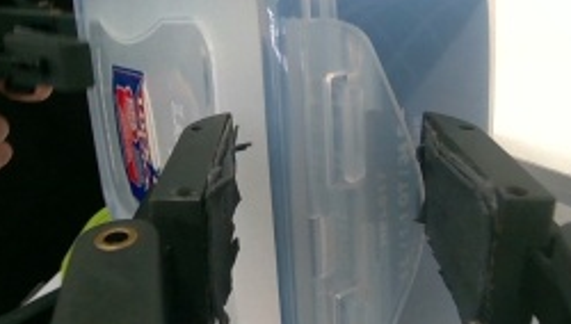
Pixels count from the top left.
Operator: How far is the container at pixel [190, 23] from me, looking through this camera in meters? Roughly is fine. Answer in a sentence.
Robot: The camera is 0.16 metres from the container at pixel [190, 23].
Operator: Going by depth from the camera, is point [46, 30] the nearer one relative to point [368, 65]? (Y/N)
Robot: N
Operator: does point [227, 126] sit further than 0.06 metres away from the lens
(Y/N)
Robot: Y
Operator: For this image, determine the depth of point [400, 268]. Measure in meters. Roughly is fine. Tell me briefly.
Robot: Somewhere near 0.12 metres.
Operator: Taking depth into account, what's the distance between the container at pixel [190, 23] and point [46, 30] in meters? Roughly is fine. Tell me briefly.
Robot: About 0.16 metres.
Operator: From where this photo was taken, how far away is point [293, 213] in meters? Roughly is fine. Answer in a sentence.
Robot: That's 0.10 metres.
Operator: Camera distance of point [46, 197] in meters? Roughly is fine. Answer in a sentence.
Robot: It's about 1.26 metres away.
